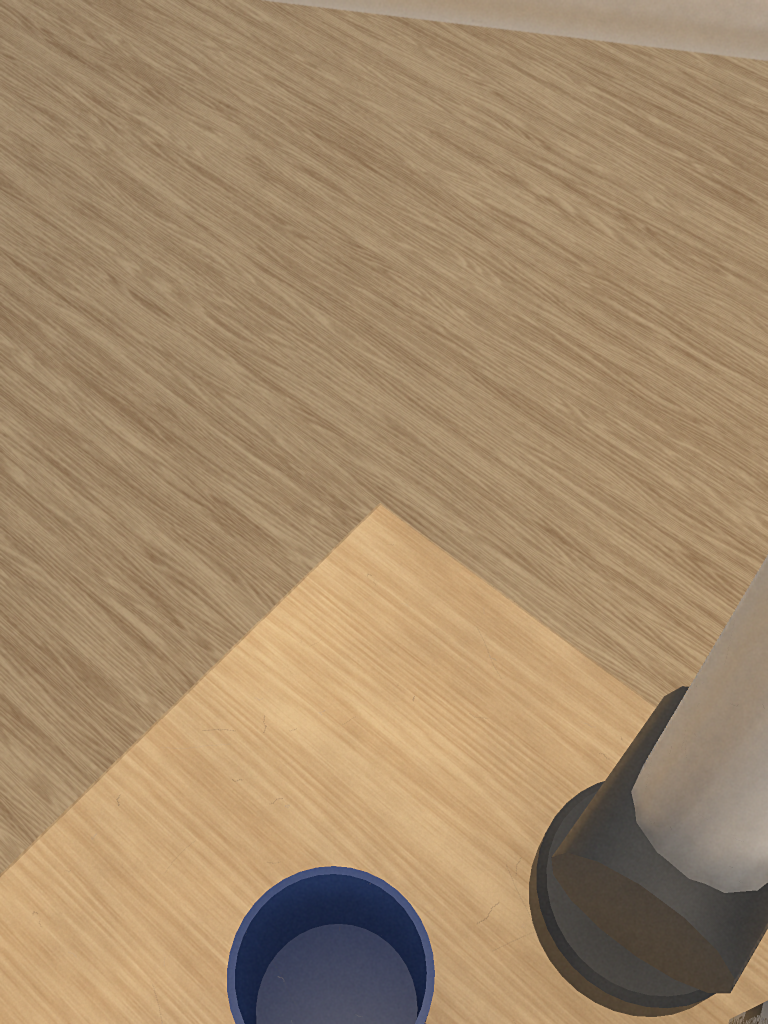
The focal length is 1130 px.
- Say which is more distant from the camera: the spot at pixel (766, 802) or the spot at pixel (763, 944). Answer in a sentence.
- The spot at pixel (763, 944) is the more distant one.
- Seen from the camera, which is farther off, the spot at pixel (405, 917) or the spot at pixel (684, 906)? Answer in a sentence.
- The spot at pixel (405, 917), it's more distant.
- distance from camera to the spot at pixel (667, 978), in inches? Tell me briefly.
- About 18.5 inches from the camera.
- Distance from camera to the spot at pixel (300, 966): does it exceed 50 inches?
- No.
- Where along the depth axis is the spot at pixel (278, 1008), counting from the camera, in inches? Tell me briefly.
- Approximately 19.3 inches.
- Using depth, how far is the spot at pixel (667, 978) from the spot at pixel (763, 944), in inches? Tell me briefly.
- Straight line: 2.7 inches.
- Say how far the spot at pixel (405, 917) is from the spot at pixel (278, 1008). In inches, please. Tell me briefly.
- roughly 3.9 inches
